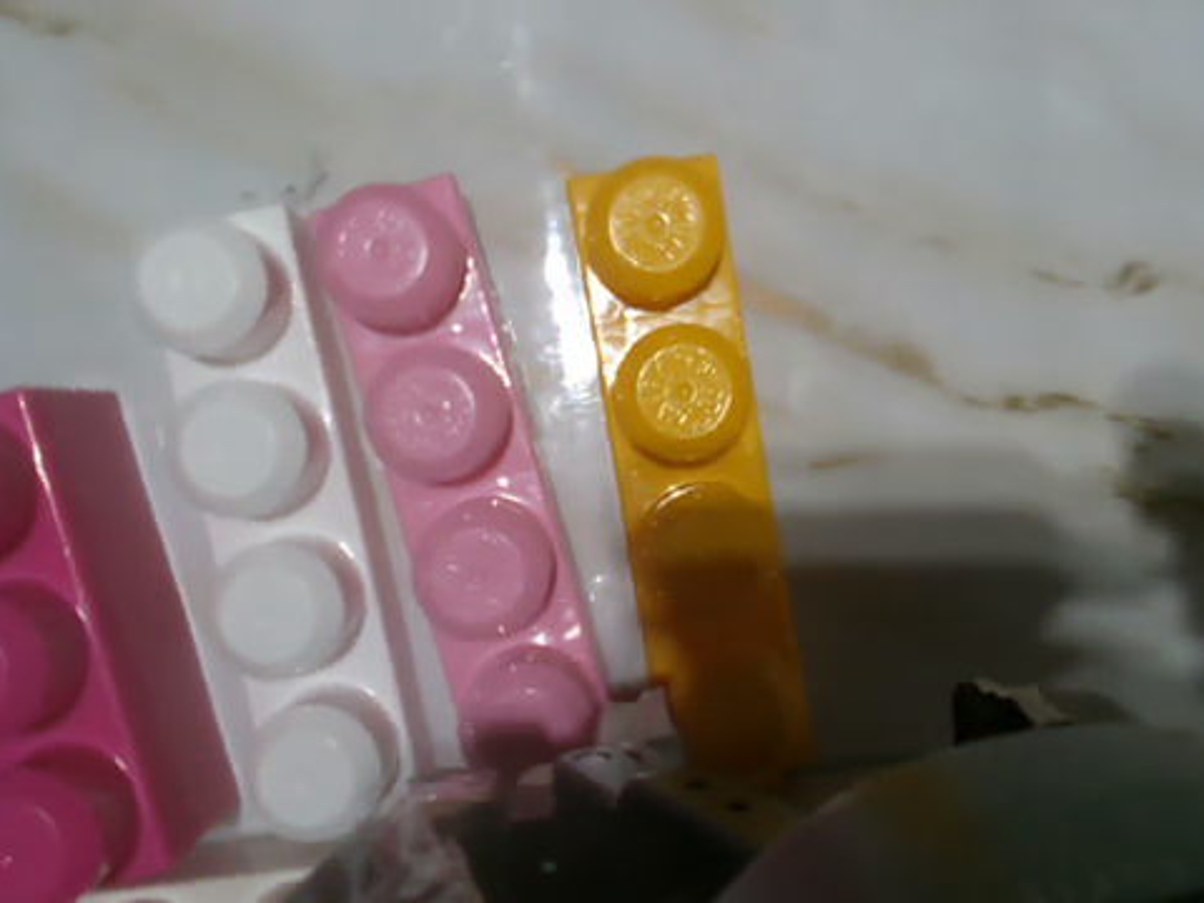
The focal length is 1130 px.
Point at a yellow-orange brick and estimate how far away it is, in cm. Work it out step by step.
Position in the image: (693, 452)
Edge pixels: (621, 483), (760, 460)
Size in pixels = √((760 − 621)² + (483 − 460)²) = 141 px
Actual size ≈ 2.8 cm
Depth = focal length × actual size ÷ size in pixels = 1130 × 2.8 ÷ 141 = 22.4 cm
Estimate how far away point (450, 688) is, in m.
0.231
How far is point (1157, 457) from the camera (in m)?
0.252
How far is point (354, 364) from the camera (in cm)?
23.0
